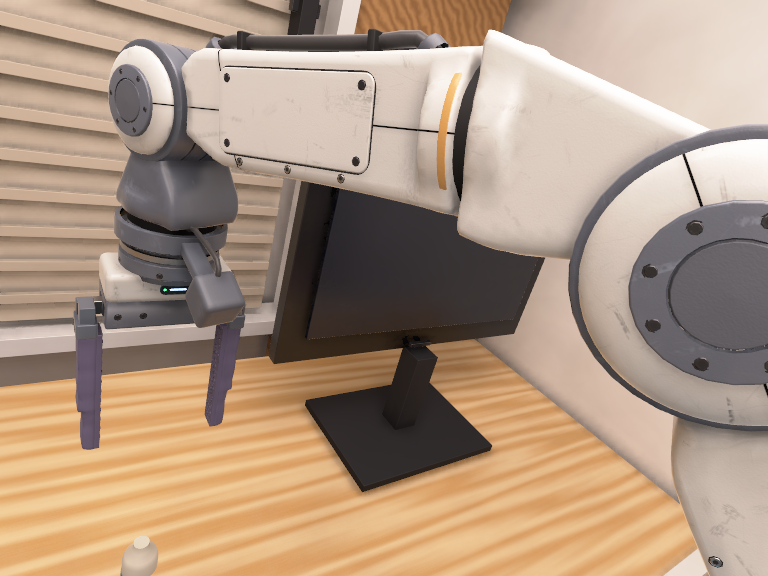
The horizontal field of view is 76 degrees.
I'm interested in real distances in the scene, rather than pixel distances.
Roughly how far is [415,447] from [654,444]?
647 mm

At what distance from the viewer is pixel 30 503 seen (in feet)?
2.601

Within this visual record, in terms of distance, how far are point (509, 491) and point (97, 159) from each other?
46.83 inches

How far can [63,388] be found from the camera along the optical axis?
1.038 m

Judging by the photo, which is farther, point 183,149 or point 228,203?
point 228,203

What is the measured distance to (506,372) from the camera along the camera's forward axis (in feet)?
5.226

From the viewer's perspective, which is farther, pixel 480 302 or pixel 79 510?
pixel 480 302

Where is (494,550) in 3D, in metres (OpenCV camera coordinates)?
(0.213, 0.506, 0.941)

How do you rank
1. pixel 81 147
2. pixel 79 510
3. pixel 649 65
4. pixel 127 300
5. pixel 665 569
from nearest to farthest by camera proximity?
pixel 127 300 < pixel 79 510 < pixel 665 569 < pixel 81 147 < pixel 649 65

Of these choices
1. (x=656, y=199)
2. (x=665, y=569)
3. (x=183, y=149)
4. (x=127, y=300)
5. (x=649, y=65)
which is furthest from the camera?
(x=649, y=65)

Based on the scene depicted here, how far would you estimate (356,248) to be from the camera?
886 millimetres

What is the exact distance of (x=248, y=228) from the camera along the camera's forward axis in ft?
4.587

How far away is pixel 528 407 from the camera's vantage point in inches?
56.49

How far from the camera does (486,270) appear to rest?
3.669 feet

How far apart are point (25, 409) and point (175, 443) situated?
297mm

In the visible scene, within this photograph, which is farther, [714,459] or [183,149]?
[183,149]

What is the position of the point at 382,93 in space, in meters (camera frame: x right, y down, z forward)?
(-0.001, -0.080, 0.201)

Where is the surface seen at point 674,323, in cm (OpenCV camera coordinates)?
(8.6, 1.0, 14.4)

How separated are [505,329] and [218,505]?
0.804 meters

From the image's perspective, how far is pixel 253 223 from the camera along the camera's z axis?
1.399 meters

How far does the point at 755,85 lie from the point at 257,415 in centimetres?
132.7

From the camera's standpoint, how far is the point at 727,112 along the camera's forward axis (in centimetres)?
111.5
